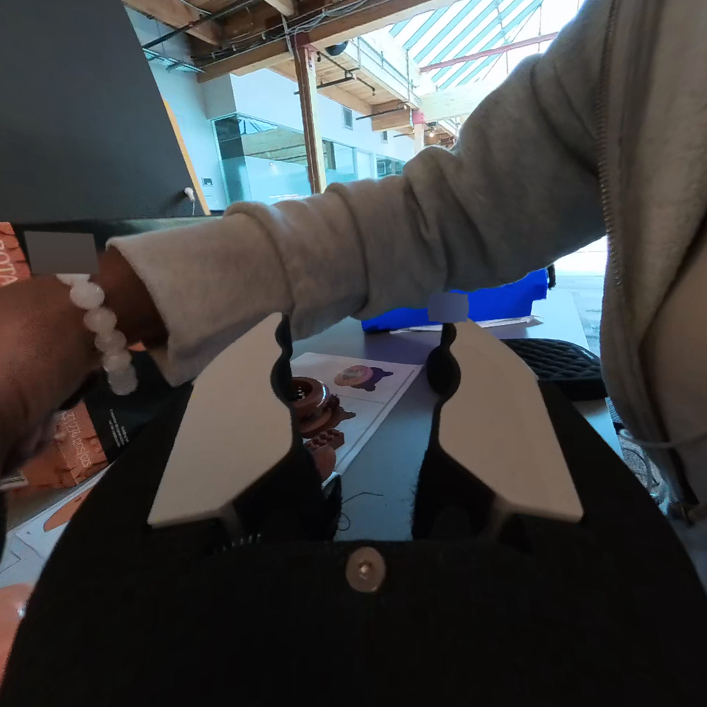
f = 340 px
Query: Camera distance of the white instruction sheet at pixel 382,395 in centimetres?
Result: 35.2 cm
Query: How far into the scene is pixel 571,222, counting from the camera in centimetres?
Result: 22.4 cm
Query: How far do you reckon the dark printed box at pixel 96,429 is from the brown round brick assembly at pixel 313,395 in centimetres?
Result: 17.1 cm
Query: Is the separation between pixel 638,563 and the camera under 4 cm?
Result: no
